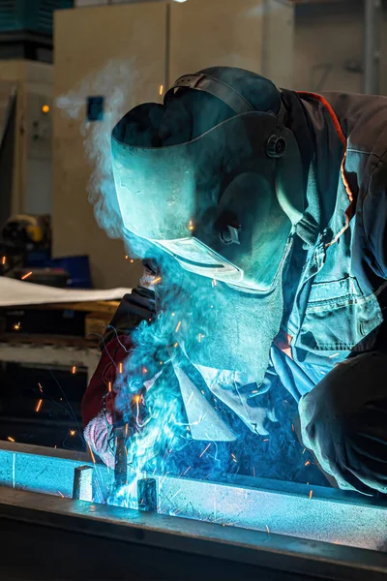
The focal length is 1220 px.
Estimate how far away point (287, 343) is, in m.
1.956
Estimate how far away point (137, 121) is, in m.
1.599
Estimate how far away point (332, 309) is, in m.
1.878
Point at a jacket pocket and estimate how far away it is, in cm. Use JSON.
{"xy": [338, 317], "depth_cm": 188.2}
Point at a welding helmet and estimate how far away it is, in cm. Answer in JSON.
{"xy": [212, 176], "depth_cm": 158.9}
